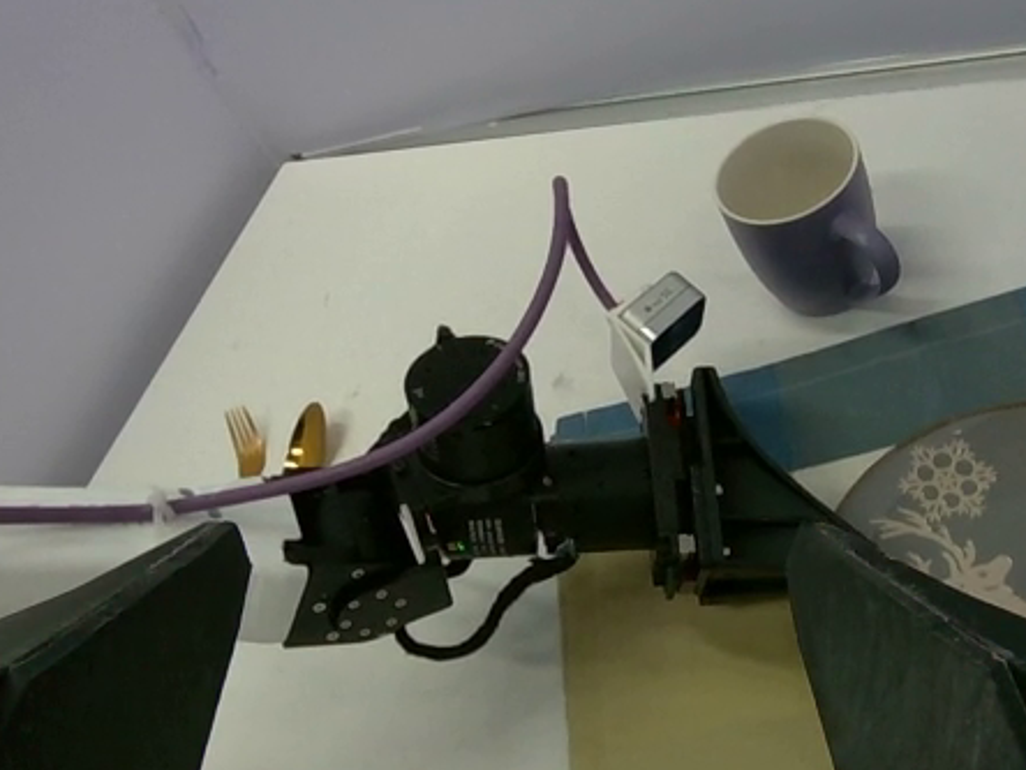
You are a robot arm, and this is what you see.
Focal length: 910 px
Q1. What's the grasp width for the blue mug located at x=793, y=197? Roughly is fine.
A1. 75 mm

